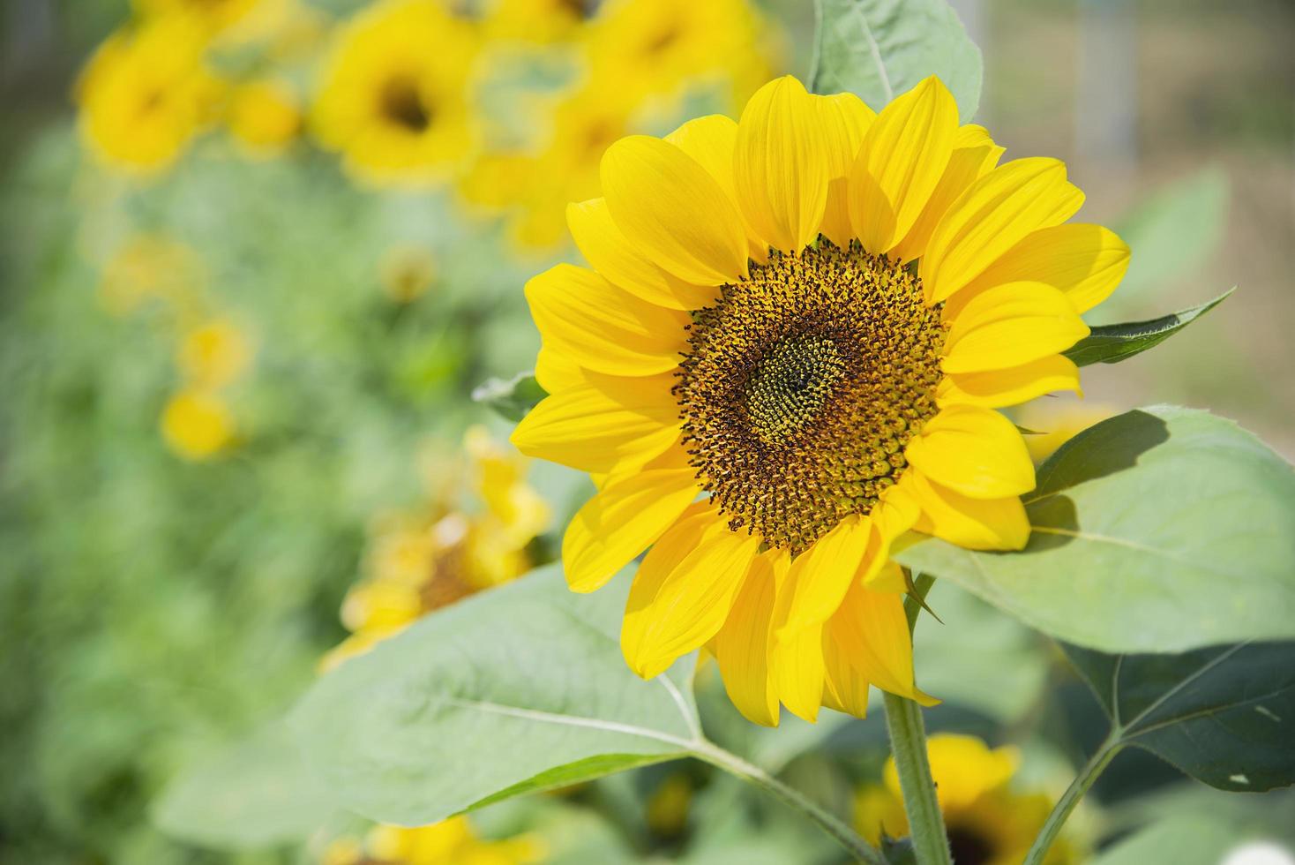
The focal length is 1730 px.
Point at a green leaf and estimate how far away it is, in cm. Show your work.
Position in the image: (492, 703)
Endpoints: (302, 742), (691, 665)
Apparent span = sqrt((691 - 302)^2 + (742 - 665)^2) = 397 px
Actual span ≈ 8.9 cm
Distance = focal length * actual span / apparent span = 1730 * 8.9 / 397 = 38.8 cm
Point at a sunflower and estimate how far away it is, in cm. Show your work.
Position in the image: (803, 379)
Endpoints: (653, 673), (943, 88)
Apparent span = sqrt((943 - 653)^2 + (673 - 88)^2) = 653 px
Actual span ≈ 12.8 cm
Distance = focal length * actual span / apparent span = 1730 * 12.8 / 653 = 33.9 cm
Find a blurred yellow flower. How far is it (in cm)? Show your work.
Position in the image: (445, 549)
Endpoints: (321, 663), (526, 466)
Apparent span = sqrt((526 - 321)^2 + (663 - 466)^2) = 284 px
Actual span ≈ 9.1 cm
Distance = focal length * actual span / apparent span = 1730 * 9.1 / 284 = 55.4 cm
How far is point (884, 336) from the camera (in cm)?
34.6
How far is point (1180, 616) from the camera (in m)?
0.283
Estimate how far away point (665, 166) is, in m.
0.336
